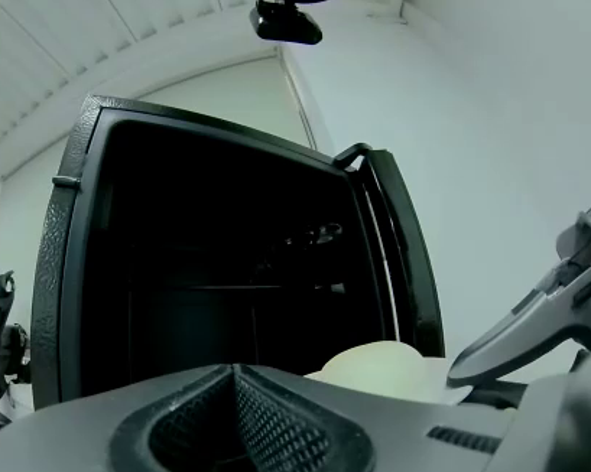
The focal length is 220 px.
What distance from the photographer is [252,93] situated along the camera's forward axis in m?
1.373

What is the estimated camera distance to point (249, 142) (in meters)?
0.243

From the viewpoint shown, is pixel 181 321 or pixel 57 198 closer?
pixel 57 198

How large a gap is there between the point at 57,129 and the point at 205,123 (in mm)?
2596

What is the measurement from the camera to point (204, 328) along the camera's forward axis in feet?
1.314

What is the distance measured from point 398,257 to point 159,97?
1.998 meters

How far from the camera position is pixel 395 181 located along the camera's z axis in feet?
1.011

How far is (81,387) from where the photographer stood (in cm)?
7.3

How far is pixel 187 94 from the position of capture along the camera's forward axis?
1390mm

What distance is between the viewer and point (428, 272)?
0.870 ft

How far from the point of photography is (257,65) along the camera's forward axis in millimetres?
1484

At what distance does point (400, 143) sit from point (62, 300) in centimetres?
115.5

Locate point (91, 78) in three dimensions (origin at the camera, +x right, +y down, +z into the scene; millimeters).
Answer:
(-1658, -1504, 1172)

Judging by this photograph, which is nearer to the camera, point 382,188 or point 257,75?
point 382,188

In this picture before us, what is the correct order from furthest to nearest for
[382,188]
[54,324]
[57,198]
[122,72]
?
[122,72], [382,188], [57,198], [54,324]

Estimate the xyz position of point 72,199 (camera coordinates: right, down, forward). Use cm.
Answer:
(-15.8, -3.2, 10.6)

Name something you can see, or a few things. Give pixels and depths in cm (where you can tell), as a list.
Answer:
- food (385,363)
- fridge (203,270): 44.1 cm

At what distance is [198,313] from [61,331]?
1.137 ft
